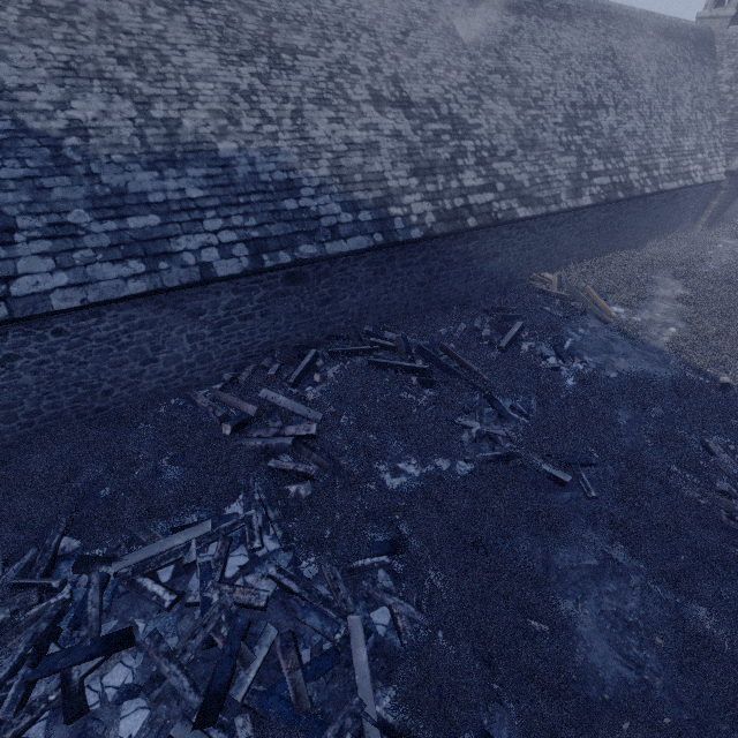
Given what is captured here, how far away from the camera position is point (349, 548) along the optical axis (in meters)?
5.79

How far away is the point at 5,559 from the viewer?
18.3 ft

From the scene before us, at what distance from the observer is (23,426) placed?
702 cm

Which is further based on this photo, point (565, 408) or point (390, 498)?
point (565, 408)

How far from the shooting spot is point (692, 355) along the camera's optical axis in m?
10.6

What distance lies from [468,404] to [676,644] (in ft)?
16.5

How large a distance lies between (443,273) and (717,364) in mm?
8061

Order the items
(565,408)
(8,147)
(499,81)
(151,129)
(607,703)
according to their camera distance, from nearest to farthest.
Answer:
(607,703) → (8,147) → (151,129) → (565,408) → (499,81)

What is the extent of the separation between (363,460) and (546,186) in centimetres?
1112

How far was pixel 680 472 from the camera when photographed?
23.9 feet

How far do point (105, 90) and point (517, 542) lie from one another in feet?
36.5

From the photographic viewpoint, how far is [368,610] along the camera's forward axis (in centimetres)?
537

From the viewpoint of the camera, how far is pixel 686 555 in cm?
620

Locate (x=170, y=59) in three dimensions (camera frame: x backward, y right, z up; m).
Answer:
(-7.71, -4.16, 6.47)

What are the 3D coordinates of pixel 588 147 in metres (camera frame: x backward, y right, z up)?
(-13.77, 8.20, 8.29)

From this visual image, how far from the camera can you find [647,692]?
460 cm

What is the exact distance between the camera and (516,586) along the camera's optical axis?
547 centimetres

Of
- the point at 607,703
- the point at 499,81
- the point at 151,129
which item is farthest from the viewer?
the point at 499,81

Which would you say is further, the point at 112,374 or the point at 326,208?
the point at 326,208

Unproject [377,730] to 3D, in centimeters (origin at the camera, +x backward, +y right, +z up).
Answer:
(-430, 10, -422)

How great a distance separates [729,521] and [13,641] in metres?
11.1

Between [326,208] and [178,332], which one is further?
[326,208]

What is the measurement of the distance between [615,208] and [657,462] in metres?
11.7
